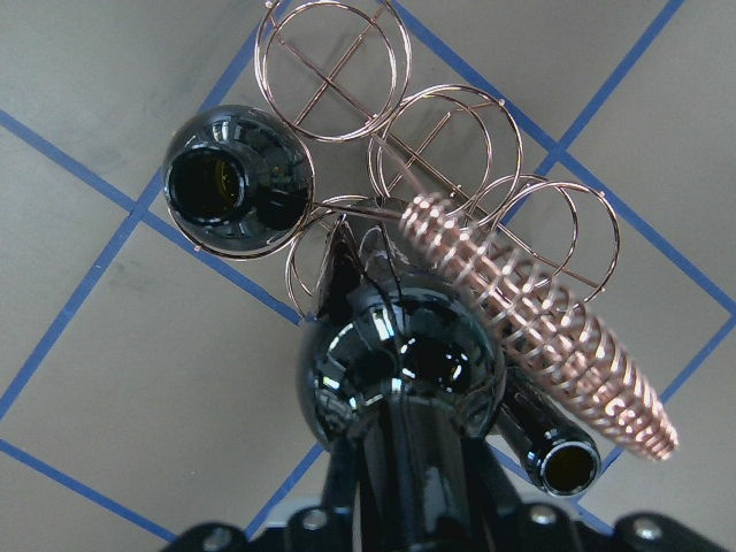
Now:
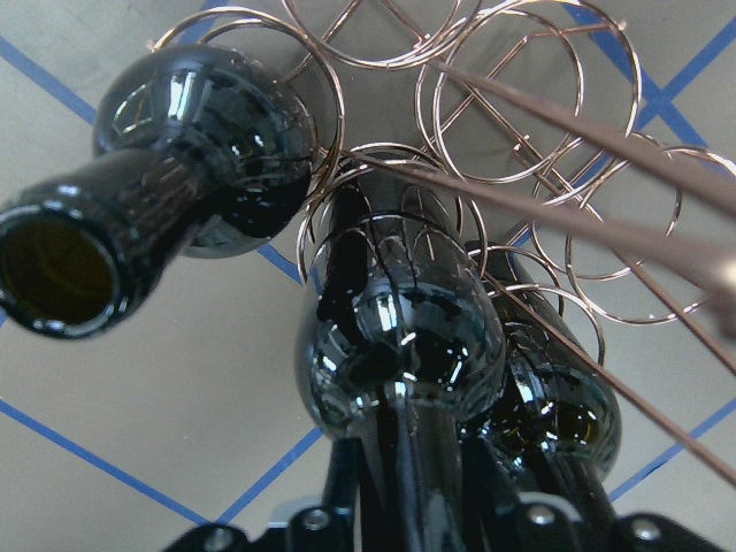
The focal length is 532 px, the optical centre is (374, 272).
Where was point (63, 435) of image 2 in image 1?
[80, 480]
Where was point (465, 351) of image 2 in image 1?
moved
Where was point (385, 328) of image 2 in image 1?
moved
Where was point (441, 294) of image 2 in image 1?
moved
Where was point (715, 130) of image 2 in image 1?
[603, 170]
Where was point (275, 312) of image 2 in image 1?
[268, 346]
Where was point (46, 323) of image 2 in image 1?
moved
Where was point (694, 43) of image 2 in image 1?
[574, 107]
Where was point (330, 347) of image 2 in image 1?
moved
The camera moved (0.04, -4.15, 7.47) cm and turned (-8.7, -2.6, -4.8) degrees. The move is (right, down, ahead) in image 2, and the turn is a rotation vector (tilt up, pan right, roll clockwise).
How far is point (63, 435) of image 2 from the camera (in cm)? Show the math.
Match in image 1: (80, 480)
Lens distortion: small
Corrected for the turn = (80, 480) rotated by (8.7, 2.6, 4.8) degrees = (110, 366)
Parallax in y = 366 - 435 = -69 px
Pixels from centre = 366 - 272 = 94 px
Depth = (focal length * move down - pixels from centre * move ahead) / parallax = (532 * (-4.15) - 94 * 7.47) / (-69) = (-2207.8 - 702.18) / (-69) = -2909.98 / (-69) = 42.2 cm
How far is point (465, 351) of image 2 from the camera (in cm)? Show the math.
Match in image 1: it moved, so can't triangulate
Depth ~ 16.0 cm
